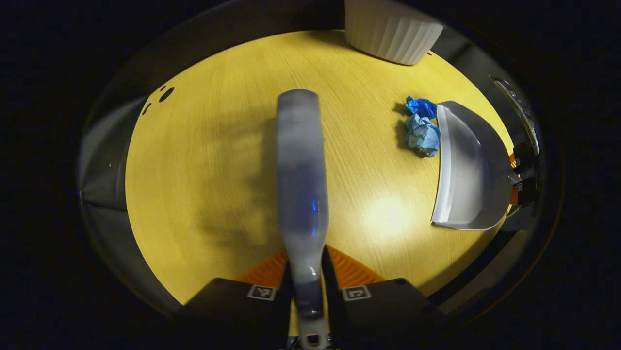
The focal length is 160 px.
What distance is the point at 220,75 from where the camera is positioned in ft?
0.622
